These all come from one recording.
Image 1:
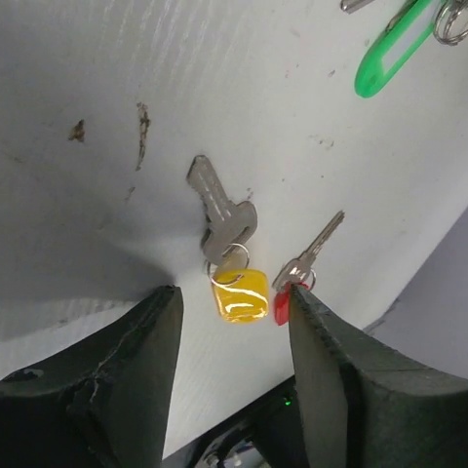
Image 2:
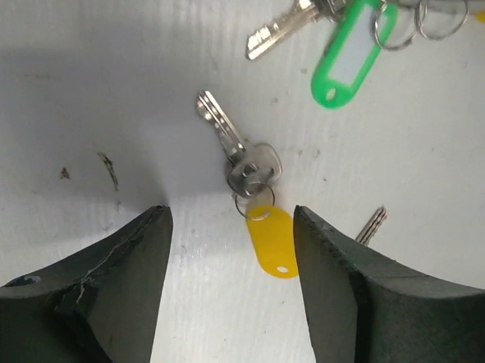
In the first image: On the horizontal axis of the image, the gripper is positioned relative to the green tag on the left.
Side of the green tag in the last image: right.
